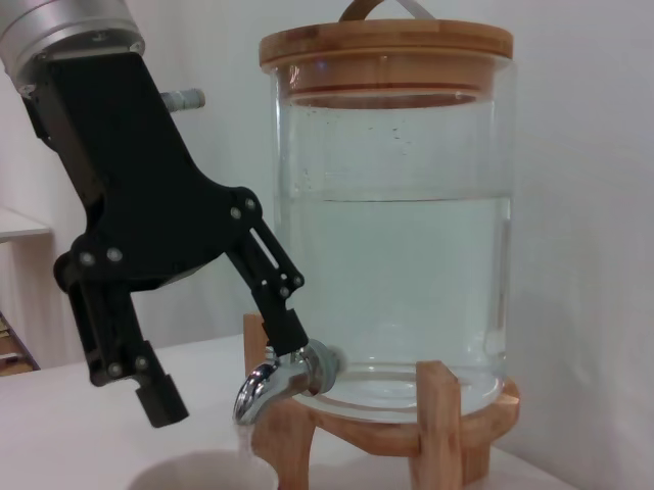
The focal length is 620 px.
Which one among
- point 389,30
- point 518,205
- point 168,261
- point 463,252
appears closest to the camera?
point 168,261

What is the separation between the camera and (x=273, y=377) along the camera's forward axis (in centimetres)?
35.8

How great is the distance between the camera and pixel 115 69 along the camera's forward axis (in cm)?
24.7

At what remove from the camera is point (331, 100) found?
0.34 m

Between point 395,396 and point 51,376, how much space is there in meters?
0.56

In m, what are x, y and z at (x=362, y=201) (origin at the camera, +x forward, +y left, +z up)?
(0.350, -0.016, 0.027)

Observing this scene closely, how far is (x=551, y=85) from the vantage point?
0.48 m

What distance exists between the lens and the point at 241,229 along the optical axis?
27.1 cm

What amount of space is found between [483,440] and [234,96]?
653 millimetres

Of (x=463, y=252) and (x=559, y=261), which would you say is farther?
(x=559, y=261)

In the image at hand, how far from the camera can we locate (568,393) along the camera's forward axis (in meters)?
0.50

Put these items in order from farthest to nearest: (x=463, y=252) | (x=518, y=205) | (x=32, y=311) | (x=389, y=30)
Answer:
(x=32, y=311) > (x=518, y=205) > (x=463, y=252) > (x=389, y=30)

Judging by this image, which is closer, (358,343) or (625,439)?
(358,343)

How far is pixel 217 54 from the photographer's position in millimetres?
907

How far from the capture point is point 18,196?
79.21 inches

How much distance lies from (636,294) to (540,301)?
8.4cm

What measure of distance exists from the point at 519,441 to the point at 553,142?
264 mm

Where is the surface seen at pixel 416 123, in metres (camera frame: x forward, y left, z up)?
(0.339, -0.045, 0.069)

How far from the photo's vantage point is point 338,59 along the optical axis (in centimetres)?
32.9

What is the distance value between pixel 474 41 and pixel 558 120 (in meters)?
0.18

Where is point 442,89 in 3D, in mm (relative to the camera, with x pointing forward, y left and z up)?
(335, -59, 86)

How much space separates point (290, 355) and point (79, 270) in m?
0.16

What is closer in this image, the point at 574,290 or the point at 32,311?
the point at 574,290
